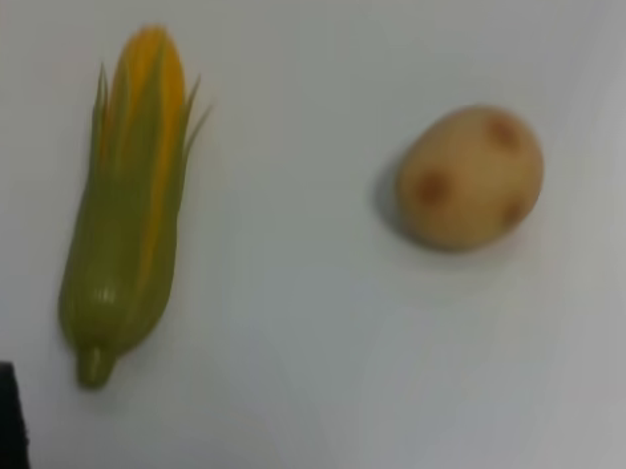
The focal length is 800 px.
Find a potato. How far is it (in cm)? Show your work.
Location: (469, 177)
Edge pixels: (400, 212), (537, 144)
Size in the image = √((537 − 400)² + (212 − 144)²) = 153 px
Actual size ≈ 7.4 cm
Depth = focal length × actual size / size in the image = 800 × 7.4 / 153 = 38.7 cm
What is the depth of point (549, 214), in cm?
42.3
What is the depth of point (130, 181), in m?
0.38
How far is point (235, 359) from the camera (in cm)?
38.3
